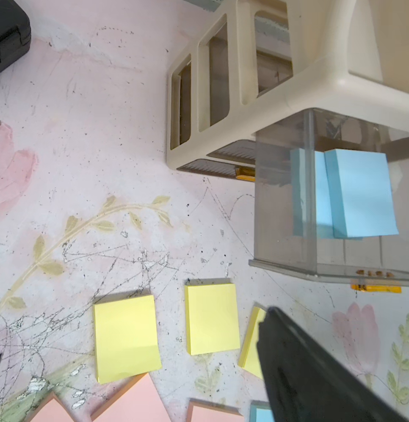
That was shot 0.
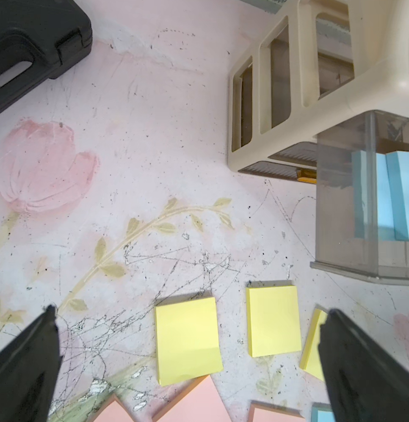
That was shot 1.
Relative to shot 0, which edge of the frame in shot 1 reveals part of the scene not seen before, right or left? left
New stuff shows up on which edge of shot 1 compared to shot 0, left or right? left
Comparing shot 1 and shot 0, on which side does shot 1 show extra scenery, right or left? left
